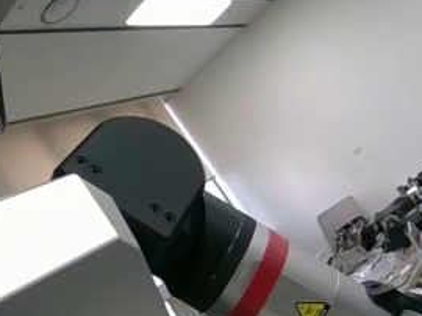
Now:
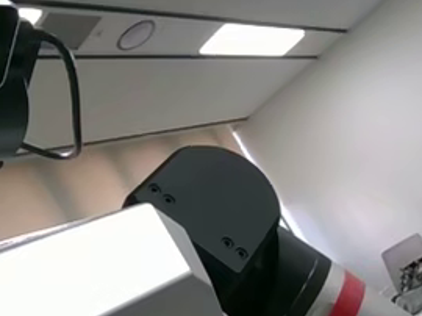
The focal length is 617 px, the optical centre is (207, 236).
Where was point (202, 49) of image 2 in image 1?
[129, 20]
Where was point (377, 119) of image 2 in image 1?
[306, 86]
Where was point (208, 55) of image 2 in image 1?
[135, 26]
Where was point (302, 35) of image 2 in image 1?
[229, 3]
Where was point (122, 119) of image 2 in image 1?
[51, 95]
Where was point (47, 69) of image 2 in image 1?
out of view
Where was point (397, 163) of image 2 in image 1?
[328, 128]
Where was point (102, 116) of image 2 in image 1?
[29, 93]
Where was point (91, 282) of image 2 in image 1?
[21, 251]
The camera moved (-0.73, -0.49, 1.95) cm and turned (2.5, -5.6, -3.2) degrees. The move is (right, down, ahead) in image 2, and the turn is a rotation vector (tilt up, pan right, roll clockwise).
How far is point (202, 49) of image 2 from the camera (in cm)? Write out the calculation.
Match in image 1: (129, 20)
Lens distortion: small
With the camera's turn undone = (129, 20) rotated by (-2.5, 5.6, 3.2) degrees = (202, 49)
Disparity in x = 202 - 202 = 0 px, too small to triangulate
Depth ~ 426.7 cm
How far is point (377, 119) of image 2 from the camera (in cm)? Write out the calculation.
Match in image 1: (306, 86)
Lens distortion: small
With the camera's turn undone = (306, 86) rotated by (-2.5, 5.6, 3.2) degrees = (375, 119)
Disparity in x = 375 - 377 = -2 px, too small to triangulate
Depth ~ 551.3 cm
